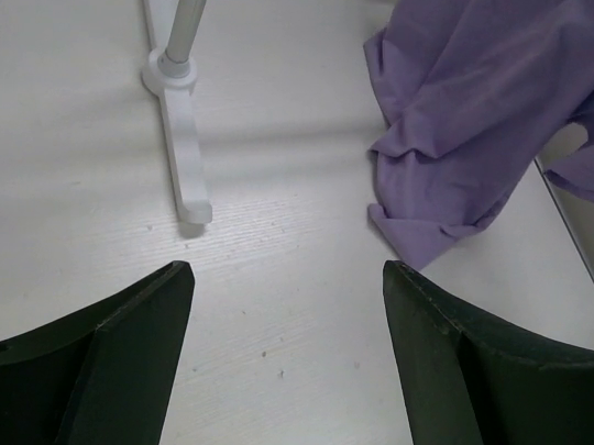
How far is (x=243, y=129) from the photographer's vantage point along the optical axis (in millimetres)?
524

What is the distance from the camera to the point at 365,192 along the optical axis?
1.851ft

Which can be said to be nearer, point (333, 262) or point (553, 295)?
point (333, 262)

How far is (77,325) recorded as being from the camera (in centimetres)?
8.9

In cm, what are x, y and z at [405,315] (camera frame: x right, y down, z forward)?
(3.0, 2.6, 11.8)

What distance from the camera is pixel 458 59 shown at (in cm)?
59.4

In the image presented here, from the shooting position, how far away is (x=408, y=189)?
1.851ft

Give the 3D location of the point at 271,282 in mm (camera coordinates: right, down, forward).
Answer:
(-28, 66, 469)

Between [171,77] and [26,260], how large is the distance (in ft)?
0.781

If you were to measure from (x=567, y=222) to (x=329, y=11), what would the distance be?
532 mm

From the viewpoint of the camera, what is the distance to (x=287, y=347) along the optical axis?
0.451m

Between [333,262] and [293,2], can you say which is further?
[293,2]

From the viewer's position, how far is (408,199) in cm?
56.2

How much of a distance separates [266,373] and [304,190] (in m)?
0.216

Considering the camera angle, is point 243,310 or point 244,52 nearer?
point 243,310

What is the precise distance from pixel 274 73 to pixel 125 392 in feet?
1.757

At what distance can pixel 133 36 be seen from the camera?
509 millimetres

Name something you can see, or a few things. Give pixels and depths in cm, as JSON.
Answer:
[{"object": "shirt", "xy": [497, 85], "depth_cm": 52.6}]
